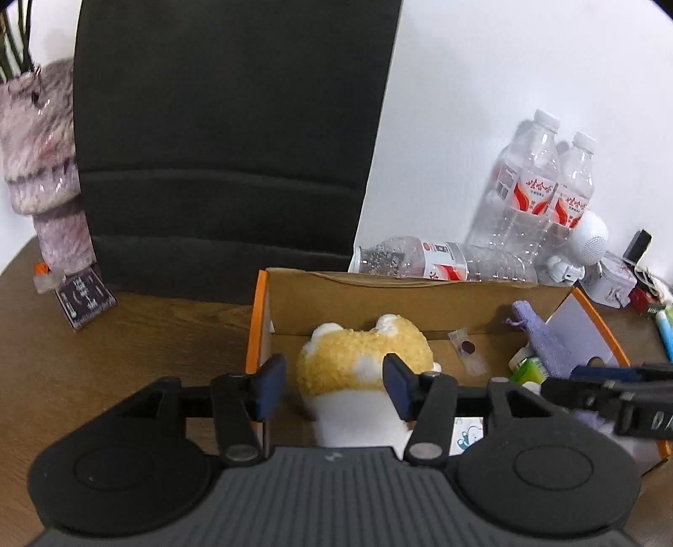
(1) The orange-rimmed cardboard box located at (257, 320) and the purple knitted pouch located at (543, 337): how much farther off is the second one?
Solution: approx. 0.051 metres
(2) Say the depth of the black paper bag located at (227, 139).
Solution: approx. 0.198 metres
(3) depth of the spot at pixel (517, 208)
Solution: approx. 0.308 metres
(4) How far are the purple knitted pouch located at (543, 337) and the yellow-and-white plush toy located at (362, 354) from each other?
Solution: approx. 0.175 metres
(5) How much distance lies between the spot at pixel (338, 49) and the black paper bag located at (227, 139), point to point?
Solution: approx. 0.099 metres
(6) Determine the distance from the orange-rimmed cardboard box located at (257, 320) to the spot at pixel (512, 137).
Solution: approx. 0.344 metres
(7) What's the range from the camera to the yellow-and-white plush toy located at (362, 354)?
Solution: approx. 0.194 metres
